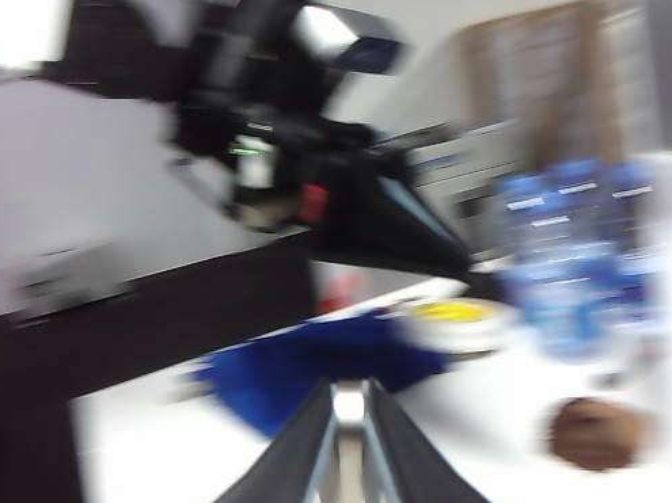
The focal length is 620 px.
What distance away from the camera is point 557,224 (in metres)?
0.56

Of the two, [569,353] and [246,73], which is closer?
[246,73]

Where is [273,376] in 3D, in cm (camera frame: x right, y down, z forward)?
(-6.5, 12.9, 64.2)

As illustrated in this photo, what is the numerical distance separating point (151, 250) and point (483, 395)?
3.47 meters

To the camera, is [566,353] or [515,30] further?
[515,30]

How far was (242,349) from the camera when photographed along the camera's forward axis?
0.72 m

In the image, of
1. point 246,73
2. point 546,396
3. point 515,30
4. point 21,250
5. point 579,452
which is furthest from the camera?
point 21,250

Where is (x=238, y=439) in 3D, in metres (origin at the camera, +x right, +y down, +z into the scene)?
(-0.089, 0.172, 0.571)

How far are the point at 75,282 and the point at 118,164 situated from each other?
747mm

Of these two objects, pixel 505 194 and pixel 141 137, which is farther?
pixel 141 137

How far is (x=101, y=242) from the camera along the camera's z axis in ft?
11.97

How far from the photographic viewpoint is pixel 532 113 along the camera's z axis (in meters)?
1.93

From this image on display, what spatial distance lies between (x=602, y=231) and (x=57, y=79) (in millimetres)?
493

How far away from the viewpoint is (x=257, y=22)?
33.1 cm

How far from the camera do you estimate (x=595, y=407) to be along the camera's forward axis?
1.667 ft

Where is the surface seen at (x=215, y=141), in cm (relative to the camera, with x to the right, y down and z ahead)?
(-6.4, -5.8, 32.3)

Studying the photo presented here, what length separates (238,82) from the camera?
30.8 cm

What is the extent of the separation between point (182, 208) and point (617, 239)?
11.204 feet

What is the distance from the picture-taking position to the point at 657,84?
1.023 feet

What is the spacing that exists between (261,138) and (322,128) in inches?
1.18

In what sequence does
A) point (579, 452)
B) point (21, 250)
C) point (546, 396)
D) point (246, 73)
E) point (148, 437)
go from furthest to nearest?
point (21, 250) → point (148, 437) → point (546, 396) → point (579, 452) → point (246, 73)

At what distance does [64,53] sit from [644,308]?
0.55 m

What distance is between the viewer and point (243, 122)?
1.006 ft
